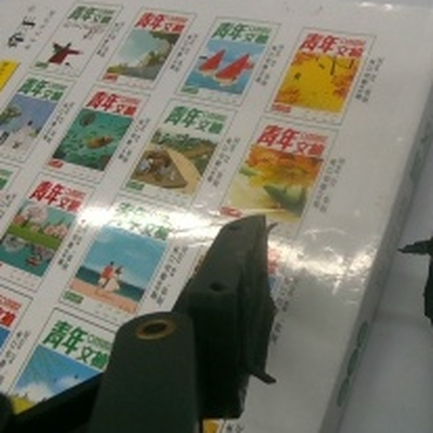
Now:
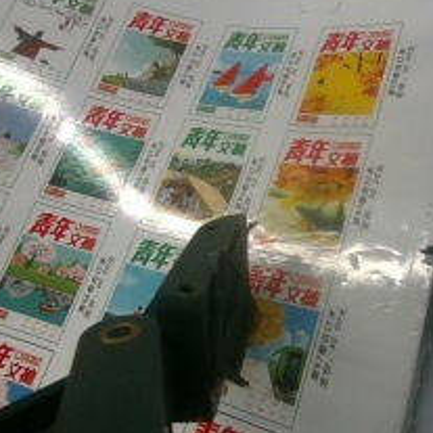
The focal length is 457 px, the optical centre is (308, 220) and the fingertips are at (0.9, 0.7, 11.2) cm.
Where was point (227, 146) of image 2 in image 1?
[205, 124]
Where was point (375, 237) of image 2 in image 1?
[331, 219]
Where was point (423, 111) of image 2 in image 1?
[384, 117]
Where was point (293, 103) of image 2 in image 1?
[270, 92]
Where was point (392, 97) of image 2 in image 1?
[358, 100]
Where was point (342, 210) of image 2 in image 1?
[304, 193]
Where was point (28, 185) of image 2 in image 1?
[36, 159]
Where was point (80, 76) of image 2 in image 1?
[91, 70]
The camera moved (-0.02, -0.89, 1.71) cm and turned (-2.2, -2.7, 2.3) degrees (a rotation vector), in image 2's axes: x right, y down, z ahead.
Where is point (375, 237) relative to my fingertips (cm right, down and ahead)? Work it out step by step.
In image 1: (331, 219)
Lens distortion: small
Corrected for the turn = (331, 219) rotated by (2.2, 2.7, -2.3) degrees = (352, 200)
Parallax in y = 200 − 237 = -37 px
Pixels from centre = 200 − 220 = -20 px
Depth = (focal length × move down − pixels from centre × move ahead) / parallax = (457 × (-0.89) − (-20) × 1.71) / (-37) = (-406.73 − (-34.2)) / (-37) = -372.53 / (-37) = 10.1 cm
Right of the camera = (x − centre x) × depth / focal length = (375 − 308) × 10.1 / 457 = 1.5 cm
Down from the camera = (y − centre y) × depth / focal length = (237 − 220) × 10.1 / 457 = 0.4 cm
Offset = (right, down, depth) − fingertips = (1.5, 0.4, 10.1) − (0.9, 0.7, 11.2) = (0.6, -0.3, -1.1) cm
If I closed now, would that point be between the fingertips? yes
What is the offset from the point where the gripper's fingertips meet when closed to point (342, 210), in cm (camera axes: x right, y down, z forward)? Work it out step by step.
In image 1: (304, 193)
Lens distortion: small
Corrected for the turn = (304, 193) rotated by (2.2, 2.7, -2.3) degrees = (324, 175)
Parallax in y = 175 − 210 = -35 px
Pixels from centre = 175 − 220 = -45 px
Depth = (focal length × move down − pixels from centre × move ahead) / parallax = (457 × (-0.89) − (-45) × 1.71) / (-35) = (-406.73 − (-76.95)) / (-35) = -329.78 / (-35) = 9.4 cm
Right of the camera = (x − centre x) × depth / focal length = (342 − 308) × 9.4 / 457 = 0.7 cm
Down from the camera = (y − centre y) × depth / focal length = (210 − 220) × 9.4 / 457 = -0.2 cm
Offset = (right, down, depth) − fingertips = (0.7, -0.2, 9.4) − (0.9, 0.7, 11.2) = (-0.2, -0.9, -1.8) cm
If I closed now, would that point be between the fingertips? maybe
